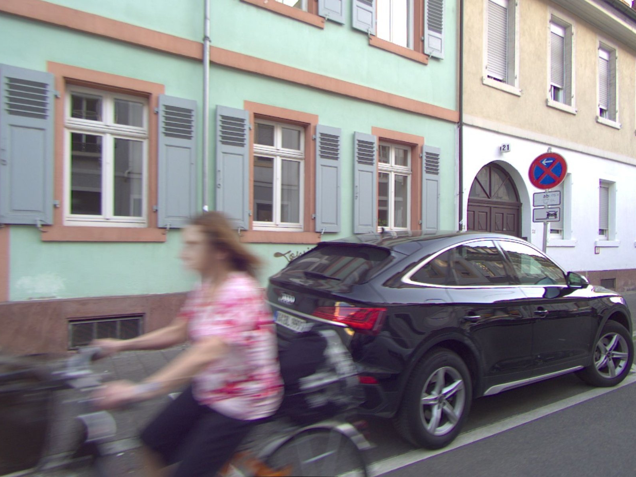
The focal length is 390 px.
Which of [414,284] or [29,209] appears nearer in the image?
[414,284]

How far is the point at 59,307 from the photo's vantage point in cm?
461

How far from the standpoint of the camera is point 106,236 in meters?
4.93

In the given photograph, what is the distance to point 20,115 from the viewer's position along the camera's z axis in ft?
14.4

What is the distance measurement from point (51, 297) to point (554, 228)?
12.2m

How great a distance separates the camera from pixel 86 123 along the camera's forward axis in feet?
16.5

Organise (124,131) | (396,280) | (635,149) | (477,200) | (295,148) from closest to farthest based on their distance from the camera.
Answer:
(396,280) → (124,131) → (295,148) → (477,200) → (635,149)

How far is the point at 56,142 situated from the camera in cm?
463

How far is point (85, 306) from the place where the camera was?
4.74 meters

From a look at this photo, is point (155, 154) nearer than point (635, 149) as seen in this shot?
Yes

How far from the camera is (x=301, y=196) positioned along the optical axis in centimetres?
675

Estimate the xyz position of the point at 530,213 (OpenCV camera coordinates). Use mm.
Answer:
(3542, -399, 6746)

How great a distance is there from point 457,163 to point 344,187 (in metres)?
3.06

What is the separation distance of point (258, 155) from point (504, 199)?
266 inches

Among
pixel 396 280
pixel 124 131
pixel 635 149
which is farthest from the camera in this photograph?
pixel 635 149

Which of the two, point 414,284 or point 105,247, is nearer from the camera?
point 414,284

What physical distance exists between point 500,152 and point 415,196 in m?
3.03

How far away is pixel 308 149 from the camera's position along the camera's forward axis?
21.8ft

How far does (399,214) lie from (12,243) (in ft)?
21.9

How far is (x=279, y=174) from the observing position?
7.15 m

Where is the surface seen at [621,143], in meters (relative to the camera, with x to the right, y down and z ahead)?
(9.75, -2.95, 13.18)

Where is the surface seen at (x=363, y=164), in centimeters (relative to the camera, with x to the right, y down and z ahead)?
(83, -130, 720)

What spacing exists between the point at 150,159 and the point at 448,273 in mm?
4097
